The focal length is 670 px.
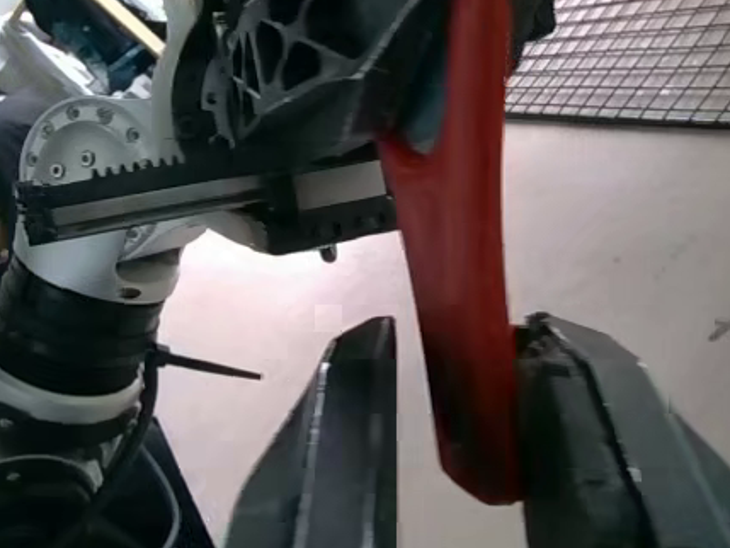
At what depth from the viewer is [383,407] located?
0.072 metres

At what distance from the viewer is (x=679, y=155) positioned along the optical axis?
269 millimetres

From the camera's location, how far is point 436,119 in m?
0.073

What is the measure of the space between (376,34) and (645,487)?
54 millimetres

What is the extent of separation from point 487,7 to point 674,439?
48 millimetres

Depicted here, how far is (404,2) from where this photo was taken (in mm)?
70

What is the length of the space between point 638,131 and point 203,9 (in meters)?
0.223

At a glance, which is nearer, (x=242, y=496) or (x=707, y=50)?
(x=242, y=496)

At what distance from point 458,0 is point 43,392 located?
0.732 feet

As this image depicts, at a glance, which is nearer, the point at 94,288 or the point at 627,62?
the point at 94,288

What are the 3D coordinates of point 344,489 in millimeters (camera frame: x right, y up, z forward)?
(-2, -21, 64)

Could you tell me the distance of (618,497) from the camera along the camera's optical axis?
6.2cm

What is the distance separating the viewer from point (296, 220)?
0.139 m

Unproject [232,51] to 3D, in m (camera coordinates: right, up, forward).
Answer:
(-0.024, 0.041, 0.123)

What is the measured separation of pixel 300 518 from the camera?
63mm

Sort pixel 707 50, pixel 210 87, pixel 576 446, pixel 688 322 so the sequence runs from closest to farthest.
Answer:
pixel 576 446
pixel 210 87
pixel 688 322
pixel 707 50

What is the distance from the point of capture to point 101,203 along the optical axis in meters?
0.135

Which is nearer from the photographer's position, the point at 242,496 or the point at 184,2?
the point at 242,496

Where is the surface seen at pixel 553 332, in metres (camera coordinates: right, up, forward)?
(0.024, -0.007, 0.083)

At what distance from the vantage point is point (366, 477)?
0.213ft

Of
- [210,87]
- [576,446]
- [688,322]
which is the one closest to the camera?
[576,446]

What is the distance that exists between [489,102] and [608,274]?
205mm
